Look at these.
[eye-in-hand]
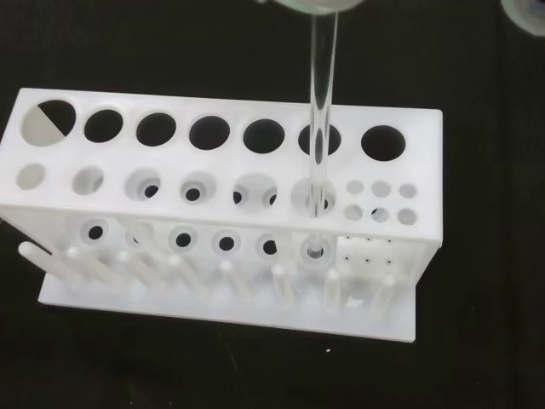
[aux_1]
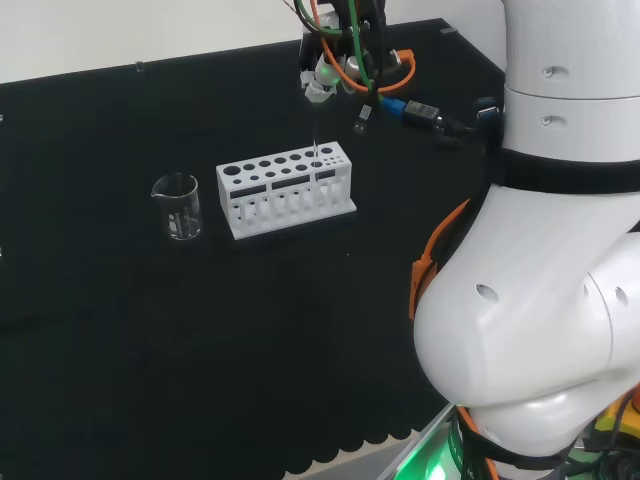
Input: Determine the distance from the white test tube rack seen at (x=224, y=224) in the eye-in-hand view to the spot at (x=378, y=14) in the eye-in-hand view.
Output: 24.2 centimetres
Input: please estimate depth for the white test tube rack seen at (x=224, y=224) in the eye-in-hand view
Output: 25.4 centimetres
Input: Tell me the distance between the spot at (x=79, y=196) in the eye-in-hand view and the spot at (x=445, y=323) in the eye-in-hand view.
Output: 21.7 centimetres
